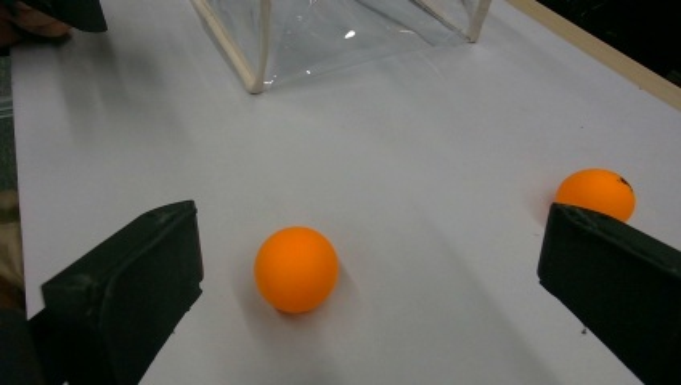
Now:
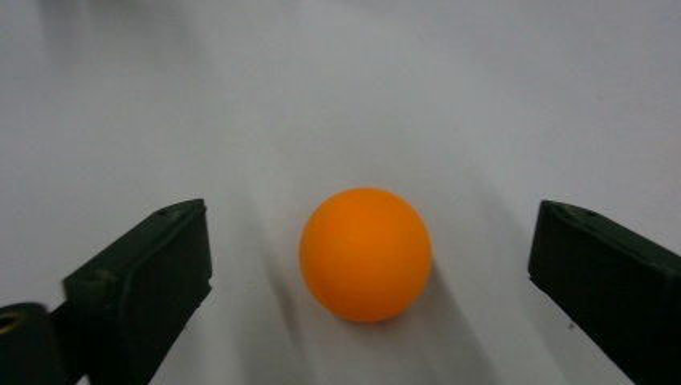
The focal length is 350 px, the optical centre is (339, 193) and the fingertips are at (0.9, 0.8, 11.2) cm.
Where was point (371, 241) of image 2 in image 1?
[298, 257]
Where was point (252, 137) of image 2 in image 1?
[221, 196]
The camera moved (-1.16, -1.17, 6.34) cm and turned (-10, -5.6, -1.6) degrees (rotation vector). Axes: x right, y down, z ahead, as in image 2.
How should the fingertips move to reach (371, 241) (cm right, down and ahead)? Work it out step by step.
In image 1: (298, 257)
Lens distortion: small
Without the rotation = (298, 257) rotated by (10, 5.6, 1.6) degrees = (332, 194)
Shift in y = 194 - 241 = -47 px
Pixels from centre = 194 - 193 = 1 px
Depth = (focal length · move down - pixels from centre · move ahead) / shift = (350 · (-1.17) - 1 · 6.34) / (-47) = (-409.5 - 6.34) / (-47) = -415.84 / (-47) = 8.8 cm
Right of the camera = (x - centre x) · depth / focal length = (371 - 339) · 8.8 / 350 = 0.8 cm
Down from the camera = (y - centre y) · depth / focal length = (241 - 193) · 8.8 / 350 = 1.2 cm
Offset = (right, down, depth) - fingertips = (0.8, 1.2, 8.8) - (0.9, 0.8, 11.2) = (-0.1, 0.4, -2.4) cm
Between the fingers? yes
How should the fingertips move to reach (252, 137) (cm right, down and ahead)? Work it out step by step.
In image 1: (221, 196)
Lens distortion: small
Without the rotation = (221, 196) rotated by (10, 5.6, 1.6) degrees = (257, 132)
Shift in x = 257 - 252 = 5 px, too small to triangulate
Estimated depth ≈ 14.6 cm
Right of the camera = (x - centre x) · depth / focal length = (252 - 339) · 14.6 / 350 = -3.6 cm
Down from the camera = (y - centre y) · depth / focal length = (137 - 193) · 14.6 / 350 = -2.3 cm
Offset = (right, down, depth) - fingertips = (-3.6, -2.3, 14.6) - (0.9, 0.8, 11.2) = (-4.5, -3.1, 3.4) cm
Between the fingers? no
